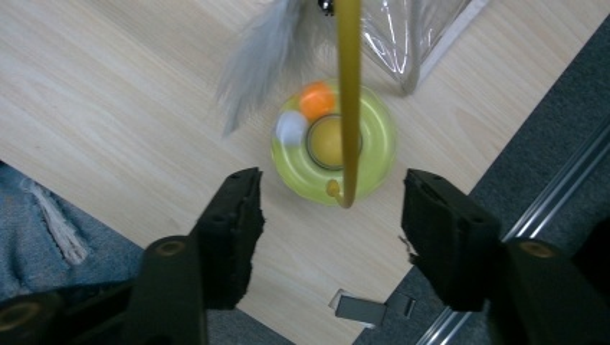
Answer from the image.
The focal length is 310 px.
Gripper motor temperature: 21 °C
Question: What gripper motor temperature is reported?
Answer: 21 °C.

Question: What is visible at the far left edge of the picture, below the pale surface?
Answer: It is a piece of blue denim with a frayed white patch.

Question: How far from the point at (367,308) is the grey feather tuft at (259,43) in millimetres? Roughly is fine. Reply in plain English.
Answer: The direct distance between the grey feather tuft at (259,43) and the point at (367,308) works out to 247 millimetres.

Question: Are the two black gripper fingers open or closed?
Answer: Open, with a gap between them.

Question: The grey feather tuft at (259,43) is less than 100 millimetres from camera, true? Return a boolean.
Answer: false

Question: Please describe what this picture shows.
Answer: The picture shows a pale wooden surface viewed from above between two black gripper fingers, with several small items resting on it.

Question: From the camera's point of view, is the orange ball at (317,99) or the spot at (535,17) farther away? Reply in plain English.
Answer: From the camera's viewpoint, the farther of the spot at (535,17) and the orange ball at (317,99) is the spot at (535,17).

